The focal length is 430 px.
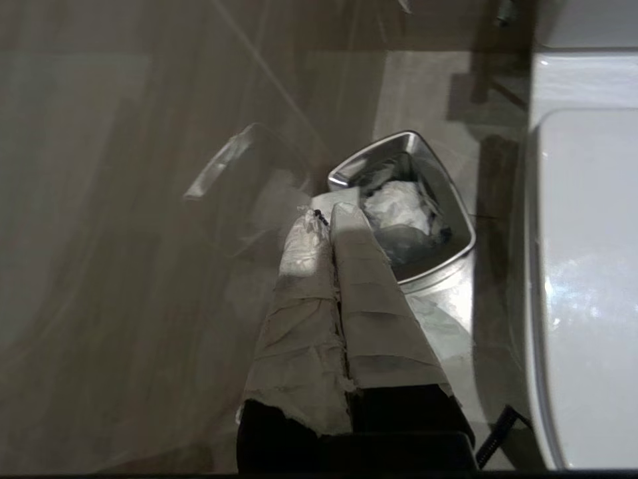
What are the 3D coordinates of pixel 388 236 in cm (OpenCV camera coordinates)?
(11.4, -0.5, 72.6)

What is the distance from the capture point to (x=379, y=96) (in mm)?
1038

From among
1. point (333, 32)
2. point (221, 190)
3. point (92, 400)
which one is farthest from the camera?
point (333, 32)

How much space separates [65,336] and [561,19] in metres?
0.55

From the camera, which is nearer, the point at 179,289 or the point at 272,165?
the point at 179,289

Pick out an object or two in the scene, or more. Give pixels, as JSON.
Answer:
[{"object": "steel bin", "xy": [392, 139]}]

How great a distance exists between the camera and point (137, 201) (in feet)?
1.07

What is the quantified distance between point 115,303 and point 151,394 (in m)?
0.10

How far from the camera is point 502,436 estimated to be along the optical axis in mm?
834

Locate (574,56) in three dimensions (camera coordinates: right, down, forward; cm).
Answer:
(29.1, -20.9, 51.4)

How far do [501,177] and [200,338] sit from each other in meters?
0.74

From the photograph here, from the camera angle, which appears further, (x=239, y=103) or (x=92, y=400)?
(x=239, y=103)

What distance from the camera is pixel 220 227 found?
1.472 feet

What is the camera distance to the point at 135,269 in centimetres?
33.3

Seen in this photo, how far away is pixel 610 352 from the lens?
44.0 cm

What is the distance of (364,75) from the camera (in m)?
0.90

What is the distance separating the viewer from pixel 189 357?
42.3 cm

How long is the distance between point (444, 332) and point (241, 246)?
56.2 cm
